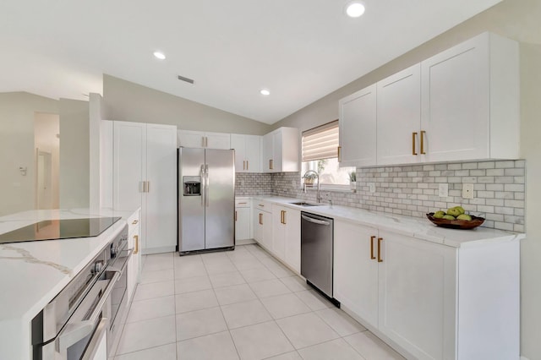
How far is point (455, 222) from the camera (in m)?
1.598
